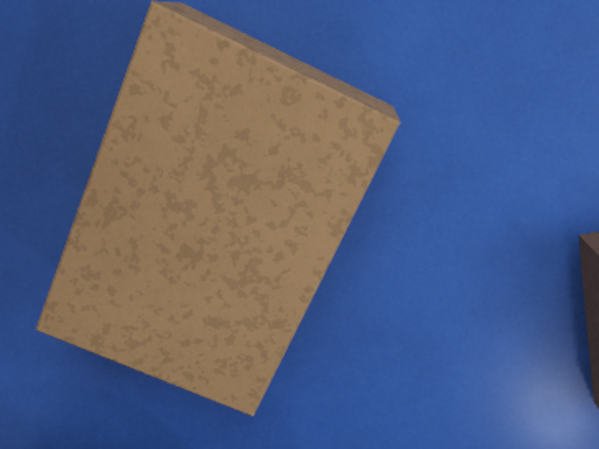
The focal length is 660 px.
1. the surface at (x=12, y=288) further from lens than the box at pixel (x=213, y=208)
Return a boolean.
True
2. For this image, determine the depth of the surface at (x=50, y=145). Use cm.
23.1 cm
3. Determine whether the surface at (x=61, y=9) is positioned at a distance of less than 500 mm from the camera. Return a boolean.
True
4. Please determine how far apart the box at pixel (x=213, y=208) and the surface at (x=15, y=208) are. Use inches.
3.4 in
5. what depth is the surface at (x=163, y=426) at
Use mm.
263 mm
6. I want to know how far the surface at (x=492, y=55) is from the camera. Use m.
0.211 m
